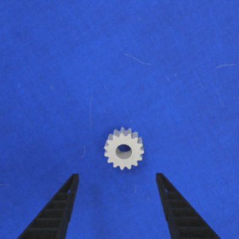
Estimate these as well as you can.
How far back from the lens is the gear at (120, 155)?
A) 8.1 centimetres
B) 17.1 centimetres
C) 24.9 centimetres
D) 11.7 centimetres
B
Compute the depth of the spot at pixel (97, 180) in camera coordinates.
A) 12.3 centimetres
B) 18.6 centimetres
B
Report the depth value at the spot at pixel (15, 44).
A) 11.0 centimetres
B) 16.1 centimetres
B
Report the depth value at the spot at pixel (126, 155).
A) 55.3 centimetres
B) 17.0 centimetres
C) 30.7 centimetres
B
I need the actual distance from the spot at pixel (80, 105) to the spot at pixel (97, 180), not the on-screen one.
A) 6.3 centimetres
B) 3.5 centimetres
A
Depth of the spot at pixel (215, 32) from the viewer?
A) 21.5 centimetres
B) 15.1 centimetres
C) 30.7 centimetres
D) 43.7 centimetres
B
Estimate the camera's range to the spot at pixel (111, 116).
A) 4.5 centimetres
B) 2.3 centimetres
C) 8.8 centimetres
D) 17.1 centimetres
D
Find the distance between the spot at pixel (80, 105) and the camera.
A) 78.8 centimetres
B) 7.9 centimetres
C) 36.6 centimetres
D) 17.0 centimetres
D
